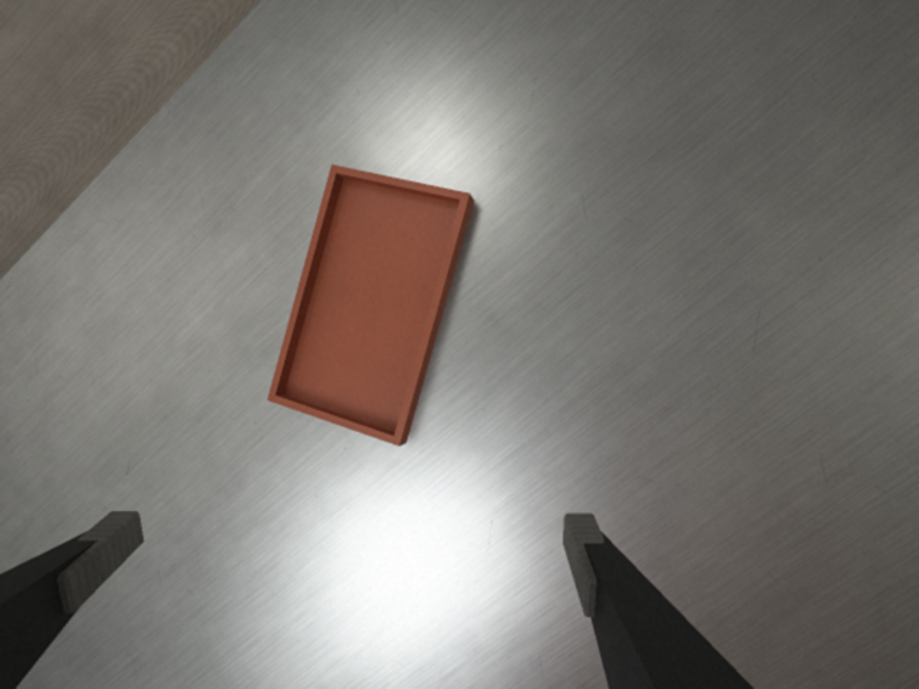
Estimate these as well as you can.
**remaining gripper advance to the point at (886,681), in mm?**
144 mm

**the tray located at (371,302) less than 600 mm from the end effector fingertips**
Yep

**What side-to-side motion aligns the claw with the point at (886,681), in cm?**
Right 25.6 cm

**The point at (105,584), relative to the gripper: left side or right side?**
Left

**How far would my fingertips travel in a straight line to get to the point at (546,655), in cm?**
29.0 cm

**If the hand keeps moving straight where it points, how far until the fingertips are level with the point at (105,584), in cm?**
26.3 cm

